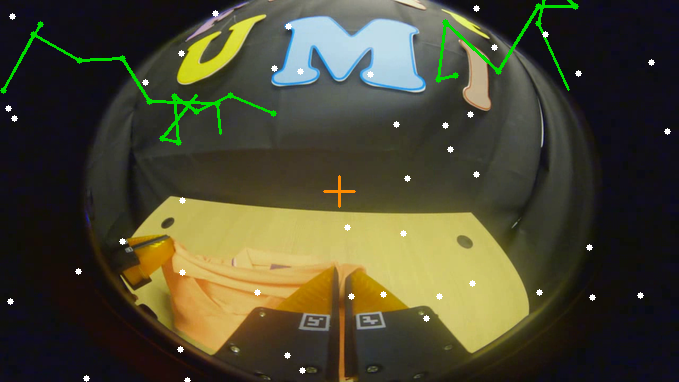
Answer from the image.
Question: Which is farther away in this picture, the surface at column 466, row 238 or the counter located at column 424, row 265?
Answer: the surface at column 466, row 238

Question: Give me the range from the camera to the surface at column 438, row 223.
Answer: 42.2 centimeters

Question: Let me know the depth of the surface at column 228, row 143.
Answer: 35.6 centimeters

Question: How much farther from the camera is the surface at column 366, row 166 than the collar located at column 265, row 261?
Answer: 12.5 centimeters

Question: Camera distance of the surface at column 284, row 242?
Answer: 33.4 centimeters

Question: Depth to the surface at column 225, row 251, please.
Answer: 27.9 centimeters

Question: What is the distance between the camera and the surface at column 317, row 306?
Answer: 8.1 centimeters

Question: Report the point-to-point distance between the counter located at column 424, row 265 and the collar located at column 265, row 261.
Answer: 31.9 centimeters

